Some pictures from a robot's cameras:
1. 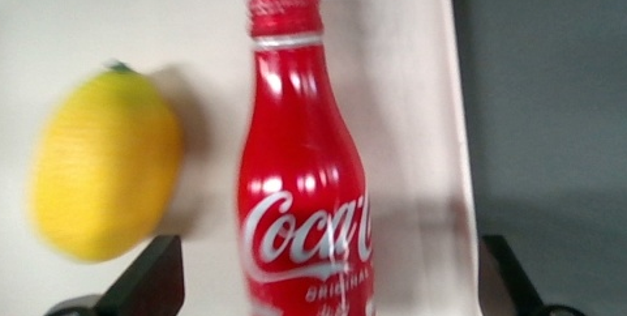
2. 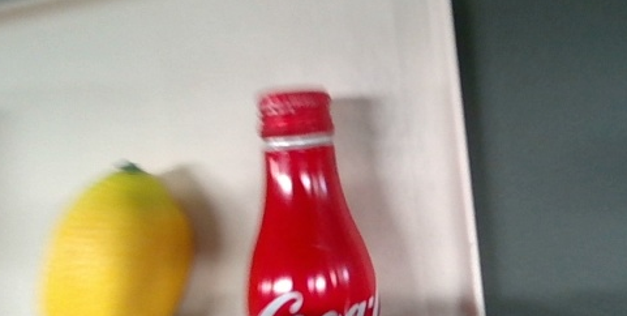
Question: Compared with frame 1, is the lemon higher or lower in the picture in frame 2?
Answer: Lower

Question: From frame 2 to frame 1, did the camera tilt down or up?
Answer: Down

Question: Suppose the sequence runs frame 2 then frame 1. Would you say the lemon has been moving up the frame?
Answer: Yes

